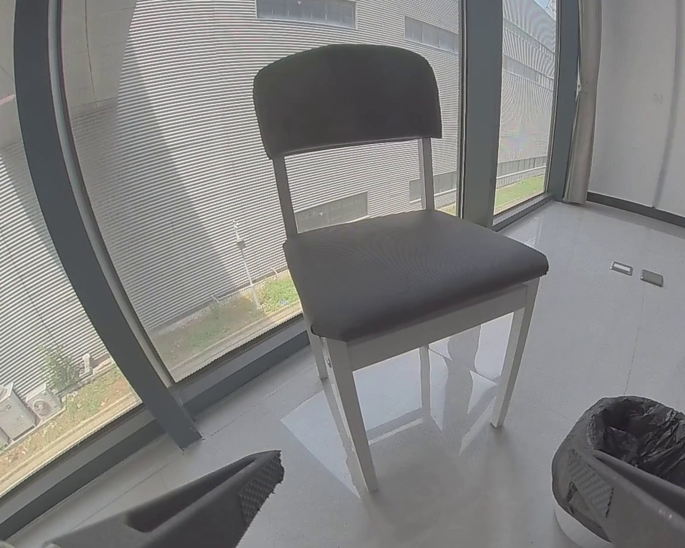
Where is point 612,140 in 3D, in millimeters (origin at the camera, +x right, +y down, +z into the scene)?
(2233, -1249, 1896)

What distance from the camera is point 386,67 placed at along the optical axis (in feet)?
1.889

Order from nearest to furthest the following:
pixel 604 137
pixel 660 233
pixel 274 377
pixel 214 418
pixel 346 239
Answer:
pixel 346 239, pixel 214 418, pixel 274 377, pixel 660 233, pixel 604 137

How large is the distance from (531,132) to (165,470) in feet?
8.594

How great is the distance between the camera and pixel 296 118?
0.567 metres

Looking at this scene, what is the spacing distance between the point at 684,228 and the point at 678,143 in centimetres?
73.4

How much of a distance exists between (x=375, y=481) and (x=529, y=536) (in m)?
0.323

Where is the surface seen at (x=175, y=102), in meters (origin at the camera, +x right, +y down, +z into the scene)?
(-0.400, -0.396, 0.646)

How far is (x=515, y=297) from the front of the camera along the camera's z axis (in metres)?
0.438

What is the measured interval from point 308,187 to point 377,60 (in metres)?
0.445

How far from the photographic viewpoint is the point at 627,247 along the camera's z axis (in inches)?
53.51

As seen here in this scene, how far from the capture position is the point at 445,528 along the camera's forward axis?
0.438 m

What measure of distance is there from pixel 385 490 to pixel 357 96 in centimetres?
80.2

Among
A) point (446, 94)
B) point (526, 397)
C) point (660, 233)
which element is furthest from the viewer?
point (660, 233)

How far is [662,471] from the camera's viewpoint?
10.07 inches

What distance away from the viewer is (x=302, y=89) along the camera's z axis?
551 mm

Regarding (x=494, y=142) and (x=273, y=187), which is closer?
(x=273, y=187)

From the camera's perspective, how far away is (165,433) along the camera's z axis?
2.414ft

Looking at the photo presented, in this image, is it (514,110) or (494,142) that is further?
(514,110)

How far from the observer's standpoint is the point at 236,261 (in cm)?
86.9

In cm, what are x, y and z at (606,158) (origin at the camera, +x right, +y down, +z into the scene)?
(223.5, -111.1, 198.8)

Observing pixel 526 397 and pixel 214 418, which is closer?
pixel 526 397

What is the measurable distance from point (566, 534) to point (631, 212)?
286.3 centimetres
